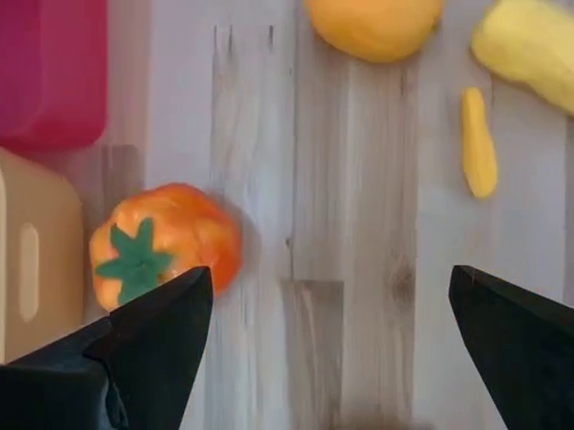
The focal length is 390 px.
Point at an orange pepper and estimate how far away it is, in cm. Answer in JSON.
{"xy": [168, 221], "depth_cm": 19.0}
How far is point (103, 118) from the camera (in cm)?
25.0
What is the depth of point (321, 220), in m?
0.24
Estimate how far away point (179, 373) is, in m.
0.09
